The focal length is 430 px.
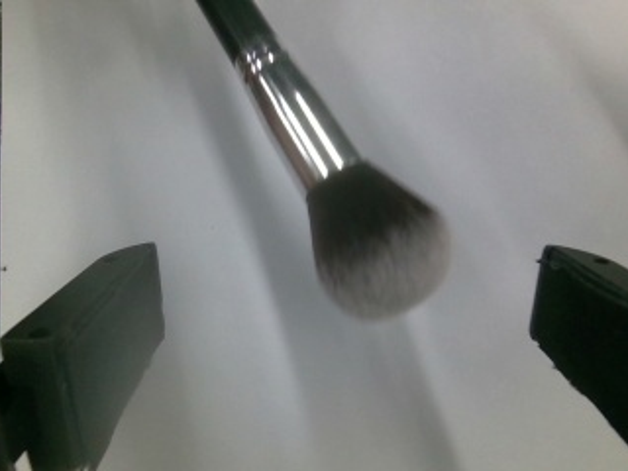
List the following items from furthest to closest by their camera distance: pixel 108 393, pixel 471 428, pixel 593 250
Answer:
pixel 593 250
pixel 471 428
pixel 108 393

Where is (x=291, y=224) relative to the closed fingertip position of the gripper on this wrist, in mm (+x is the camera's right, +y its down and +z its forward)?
(-17, -13, 72)

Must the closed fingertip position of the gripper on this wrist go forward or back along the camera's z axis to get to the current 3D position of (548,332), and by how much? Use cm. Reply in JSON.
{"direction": "back", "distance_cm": 2.2}

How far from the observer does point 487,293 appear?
17.3 cm

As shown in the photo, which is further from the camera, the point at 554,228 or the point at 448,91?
the point at 448,91

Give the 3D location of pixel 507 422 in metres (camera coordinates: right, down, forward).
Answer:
(0.071, 0.069, 0.157)

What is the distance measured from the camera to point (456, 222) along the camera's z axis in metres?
0.183

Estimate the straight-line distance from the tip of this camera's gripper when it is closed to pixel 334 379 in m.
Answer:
0.069

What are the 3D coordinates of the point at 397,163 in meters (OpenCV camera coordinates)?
(0.037, -0.032, 0.193)

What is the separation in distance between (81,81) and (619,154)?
25.7 centimetres

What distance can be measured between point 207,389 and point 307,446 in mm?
43

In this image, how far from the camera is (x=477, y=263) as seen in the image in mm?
177

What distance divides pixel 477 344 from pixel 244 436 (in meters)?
0.096

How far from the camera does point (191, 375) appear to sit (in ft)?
0.541

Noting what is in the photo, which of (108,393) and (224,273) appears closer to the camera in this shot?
(108,393)

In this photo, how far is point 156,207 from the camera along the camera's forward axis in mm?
188

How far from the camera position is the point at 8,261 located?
180 mm

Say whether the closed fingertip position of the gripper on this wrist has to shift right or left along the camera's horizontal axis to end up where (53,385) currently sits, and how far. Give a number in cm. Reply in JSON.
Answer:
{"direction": "left", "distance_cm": 4.4}

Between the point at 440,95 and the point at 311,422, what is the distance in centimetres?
15.7

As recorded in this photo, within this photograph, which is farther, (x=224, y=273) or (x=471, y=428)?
(x=224, y=273)

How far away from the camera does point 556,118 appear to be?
0.198m

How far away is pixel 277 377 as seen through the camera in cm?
16.4

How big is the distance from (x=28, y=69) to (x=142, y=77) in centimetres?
6.0

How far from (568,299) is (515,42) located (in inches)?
6.91

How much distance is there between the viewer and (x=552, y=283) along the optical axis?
8.8 centimetres

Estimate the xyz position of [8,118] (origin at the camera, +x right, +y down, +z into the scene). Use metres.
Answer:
(-0.148, -0.057, 0.202)

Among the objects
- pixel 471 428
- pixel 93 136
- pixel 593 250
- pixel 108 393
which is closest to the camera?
pixel 108 393
